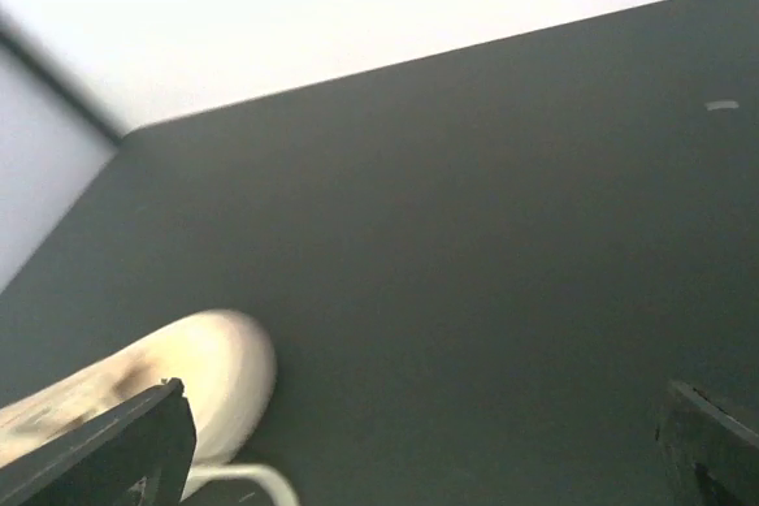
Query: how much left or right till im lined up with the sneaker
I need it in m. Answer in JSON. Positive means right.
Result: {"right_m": -0.128}
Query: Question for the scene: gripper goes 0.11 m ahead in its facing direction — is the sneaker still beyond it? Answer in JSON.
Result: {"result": true}
